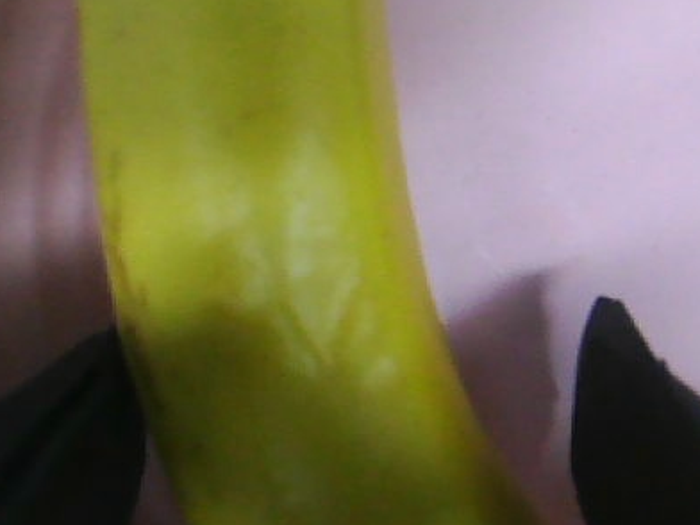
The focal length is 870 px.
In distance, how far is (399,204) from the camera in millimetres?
105

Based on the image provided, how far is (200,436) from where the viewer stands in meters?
0.100

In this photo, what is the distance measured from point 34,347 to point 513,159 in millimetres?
77

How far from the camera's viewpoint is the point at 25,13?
0.113 meters

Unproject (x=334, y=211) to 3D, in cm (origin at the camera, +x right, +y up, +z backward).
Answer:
(-0.2, 0.6, -9.4)

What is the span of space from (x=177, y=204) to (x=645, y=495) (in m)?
0.063

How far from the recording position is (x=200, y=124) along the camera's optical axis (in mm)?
93

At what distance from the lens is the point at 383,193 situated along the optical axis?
0.097m

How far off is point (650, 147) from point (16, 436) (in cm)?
10.6

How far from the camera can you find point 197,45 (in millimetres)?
93

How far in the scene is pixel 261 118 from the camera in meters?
0.093

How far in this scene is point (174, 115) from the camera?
0.308 feet

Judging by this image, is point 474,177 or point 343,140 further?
point 474,177

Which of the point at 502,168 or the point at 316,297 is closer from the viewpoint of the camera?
the point at 316,297

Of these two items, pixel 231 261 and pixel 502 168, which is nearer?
pixel 231 261

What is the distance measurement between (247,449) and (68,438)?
1.9 cm

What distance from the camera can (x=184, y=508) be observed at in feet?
0.346

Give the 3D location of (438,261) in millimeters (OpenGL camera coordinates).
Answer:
(14, 0, -139)

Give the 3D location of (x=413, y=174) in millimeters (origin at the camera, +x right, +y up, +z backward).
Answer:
(10, 14, -138)

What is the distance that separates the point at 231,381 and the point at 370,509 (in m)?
0.021

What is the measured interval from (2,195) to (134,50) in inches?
1.39
